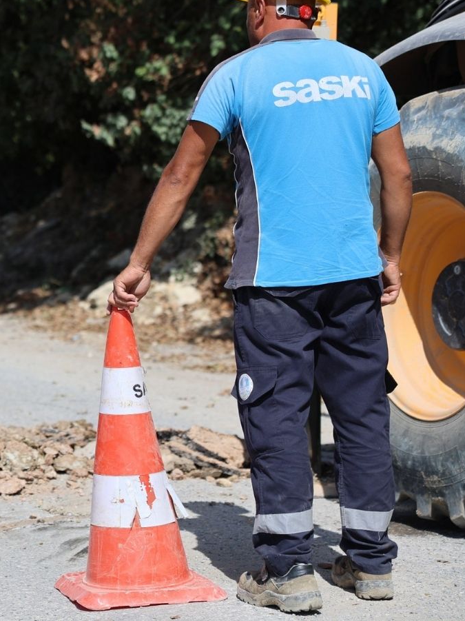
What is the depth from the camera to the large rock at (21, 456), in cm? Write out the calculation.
Edge pixels: (1, 456), (38, 456)
Physical span across the view ≈ 18.4 cm
Span in pixels = 38 - 1 = 37 px
Focal length ≈ 1030 px
Depth = focal length * physical span / span in pixels = 1030 * 18.4 / 37 = 512.2 cm
